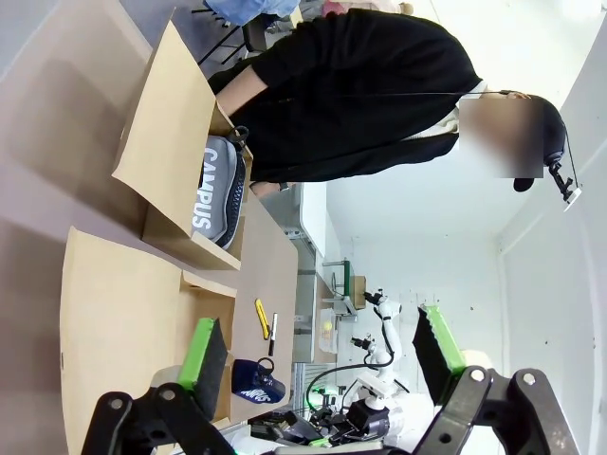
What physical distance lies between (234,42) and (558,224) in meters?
3.270

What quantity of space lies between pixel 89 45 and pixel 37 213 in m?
0.231

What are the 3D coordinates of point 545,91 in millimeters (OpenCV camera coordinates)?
(2131, -1238, 2304)

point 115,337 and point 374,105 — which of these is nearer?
point 115,337

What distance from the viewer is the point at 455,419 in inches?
2.87

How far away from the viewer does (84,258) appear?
0.257 metres

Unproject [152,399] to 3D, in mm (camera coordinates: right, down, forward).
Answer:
(-46, 51, 89)

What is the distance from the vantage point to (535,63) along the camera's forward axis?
211.4 cm

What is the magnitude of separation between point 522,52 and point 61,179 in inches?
118.59

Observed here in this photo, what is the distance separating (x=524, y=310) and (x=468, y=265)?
86.1 centimetres

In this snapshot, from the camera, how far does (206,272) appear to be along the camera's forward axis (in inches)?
25.63

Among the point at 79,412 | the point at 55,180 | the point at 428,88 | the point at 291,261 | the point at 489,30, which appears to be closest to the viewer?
the point at 79,412

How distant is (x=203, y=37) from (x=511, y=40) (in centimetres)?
231.4

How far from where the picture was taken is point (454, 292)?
355.7 centimetres

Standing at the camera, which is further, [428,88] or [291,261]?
[291,261]

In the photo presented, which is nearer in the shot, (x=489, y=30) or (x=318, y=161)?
(x=318, y=161)

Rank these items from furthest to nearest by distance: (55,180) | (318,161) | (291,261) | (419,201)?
(419,201) → (291,261) → (318,161) → (55,180)

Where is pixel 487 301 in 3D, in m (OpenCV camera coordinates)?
(2.079, 0.781, 3.437)

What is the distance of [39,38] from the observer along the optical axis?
25.9cm

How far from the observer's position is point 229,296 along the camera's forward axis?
0.568 m

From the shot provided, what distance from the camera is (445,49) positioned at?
644 millimetres

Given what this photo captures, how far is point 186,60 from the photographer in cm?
40.4

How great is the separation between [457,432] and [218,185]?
1.810 feet
